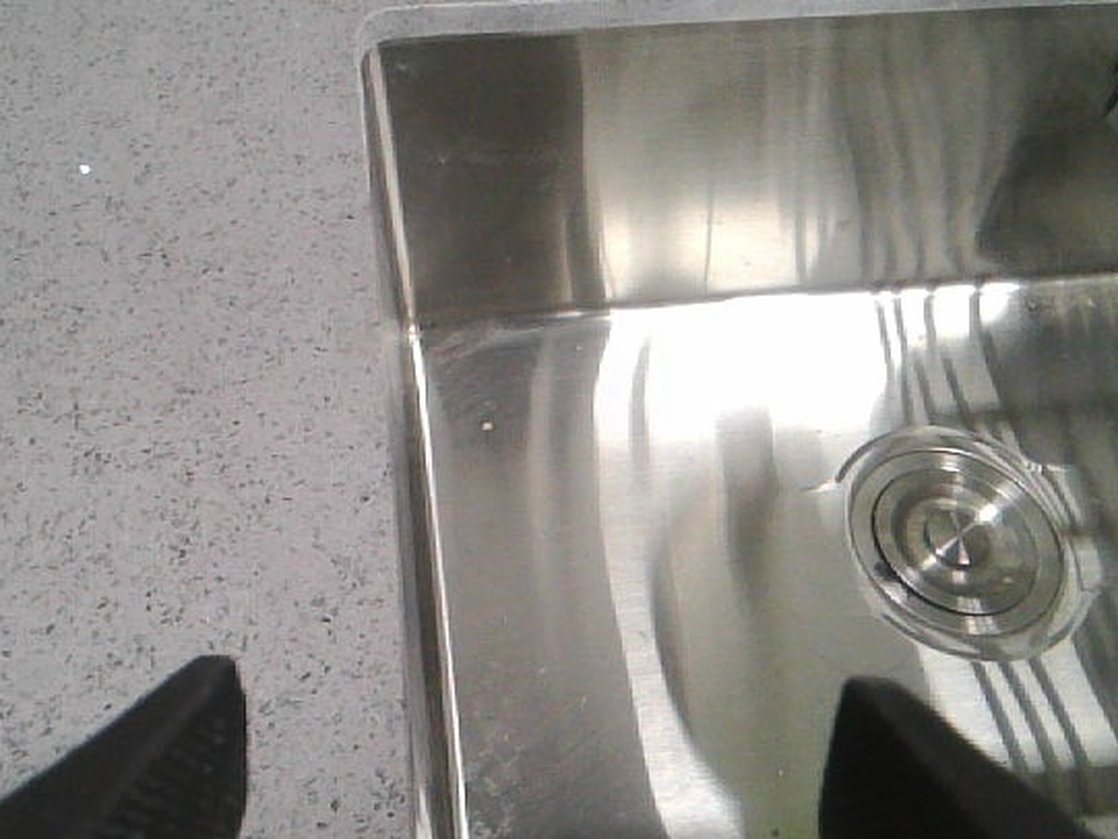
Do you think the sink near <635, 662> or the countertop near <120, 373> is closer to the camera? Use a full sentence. Weighing the sink near <635, 662> against the countertop near <120, 373> for camera distance, the nearer is the countertop.
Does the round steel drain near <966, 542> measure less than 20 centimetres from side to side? yes
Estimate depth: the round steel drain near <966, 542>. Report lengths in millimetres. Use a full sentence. From the viewpoint of this photo, the round steel drain near <966, 542> is 536 millimetres away.
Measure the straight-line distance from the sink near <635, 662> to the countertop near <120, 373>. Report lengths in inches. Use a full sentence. The distance from the sink near <635, 662> to the countertop near <120, 373> is 10.7 inches.
